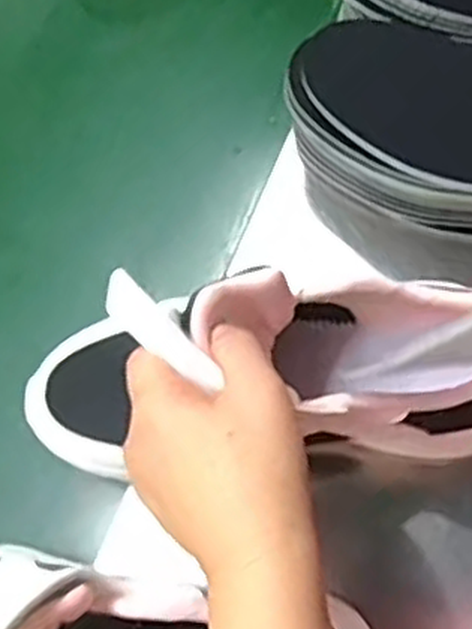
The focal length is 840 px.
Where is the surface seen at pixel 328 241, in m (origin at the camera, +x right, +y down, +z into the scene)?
(0.065, -0.051, 0.579)

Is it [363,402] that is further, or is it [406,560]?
[406,560]

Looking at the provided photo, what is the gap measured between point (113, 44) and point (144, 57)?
2.5 centimetres

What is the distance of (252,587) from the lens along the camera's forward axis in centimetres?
28.9

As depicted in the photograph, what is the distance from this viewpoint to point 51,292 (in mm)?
550

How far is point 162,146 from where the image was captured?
580 mm

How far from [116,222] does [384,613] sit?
0.998 ft

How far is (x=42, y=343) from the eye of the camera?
0.544 meters

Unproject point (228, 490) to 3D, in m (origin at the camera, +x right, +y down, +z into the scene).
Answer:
(-0.002, 0.062, 0.302)

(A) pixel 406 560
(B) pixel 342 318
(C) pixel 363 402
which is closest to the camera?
(C) pixel 363 402

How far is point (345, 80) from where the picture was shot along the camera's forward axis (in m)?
0.482

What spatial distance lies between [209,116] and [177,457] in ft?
1.104

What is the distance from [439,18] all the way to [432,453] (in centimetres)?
24.5

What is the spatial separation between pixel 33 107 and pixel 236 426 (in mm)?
363

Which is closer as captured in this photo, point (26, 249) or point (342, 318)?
point (342, 318)

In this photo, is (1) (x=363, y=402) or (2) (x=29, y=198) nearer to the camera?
(1) (x=363, y=402)

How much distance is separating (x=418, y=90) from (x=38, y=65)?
11.00 inches

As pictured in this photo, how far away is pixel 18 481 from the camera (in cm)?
52.8

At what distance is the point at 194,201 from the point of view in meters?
0.565

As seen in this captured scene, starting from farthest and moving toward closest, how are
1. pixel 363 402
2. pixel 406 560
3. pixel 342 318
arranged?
pixel 406 560 > pixel 342 318 > pixel 363 402

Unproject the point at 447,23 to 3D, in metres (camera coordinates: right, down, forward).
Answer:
(0.121, -0.166, 0.464)

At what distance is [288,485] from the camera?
0.303 meters

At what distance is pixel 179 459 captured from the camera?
0.314m
